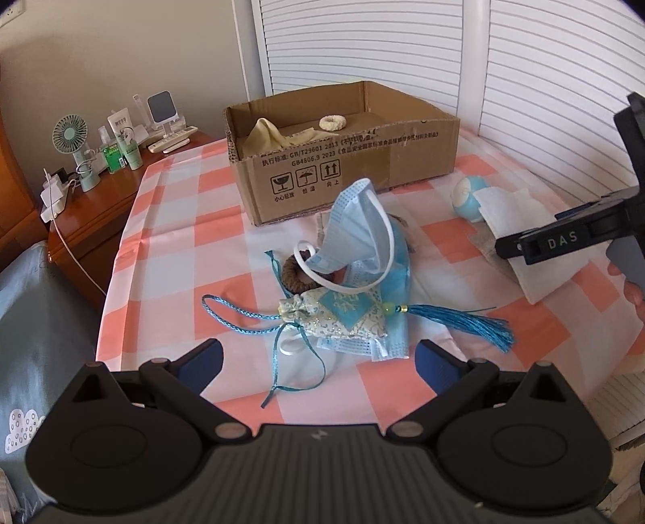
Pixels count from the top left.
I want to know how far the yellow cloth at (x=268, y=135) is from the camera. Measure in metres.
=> Around 0.365 metres.
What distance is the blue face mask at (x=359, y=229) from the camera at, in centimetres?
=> Around 17.2 centimetres.
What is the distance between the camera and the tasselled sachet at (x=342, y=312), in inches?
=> Around 7.5 inches.
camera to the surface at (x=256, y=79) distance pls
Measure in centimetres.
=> Around 91.4 centimetres.
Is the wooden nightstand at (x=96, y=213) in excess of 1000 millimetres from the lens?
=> No.
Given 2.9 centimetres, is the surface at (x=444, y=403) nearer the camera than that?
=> No.
